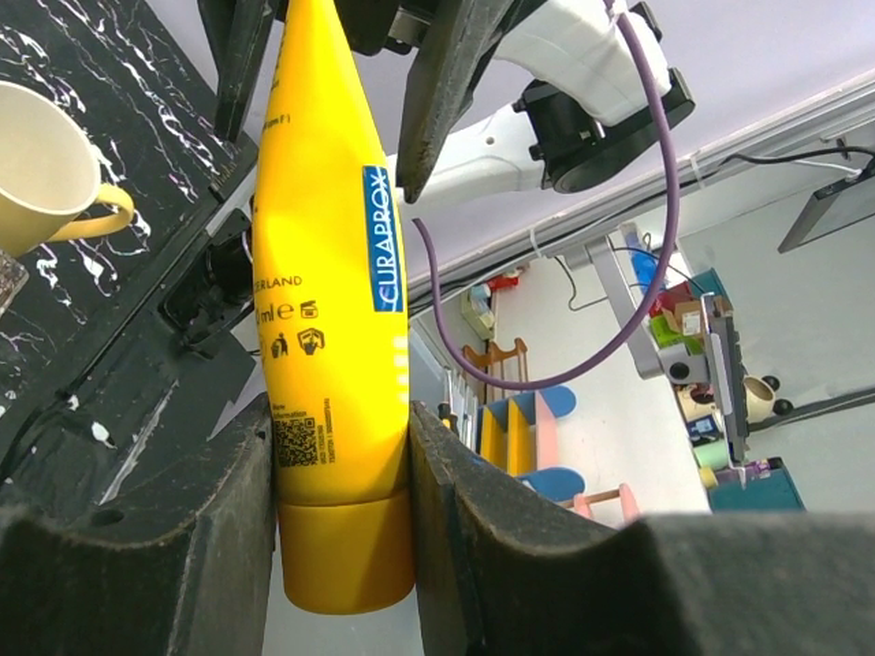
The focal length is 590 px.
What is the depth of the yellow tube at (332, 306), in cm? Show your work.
Actual span ~ 3.2 cm
Edges: (255, 310), (407, 304)
Span in pixels = sqrt((407 - 255)**2 + (310 - 304)**2) = 152 px
Distance from the camera = focal length * actual span / span in pixels = 590 * 3.2 / 152 = 12.4 cm
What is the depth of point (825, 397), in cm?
272.2
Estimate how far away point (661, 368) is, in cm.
80.2
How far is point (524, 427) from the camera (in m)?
2.952
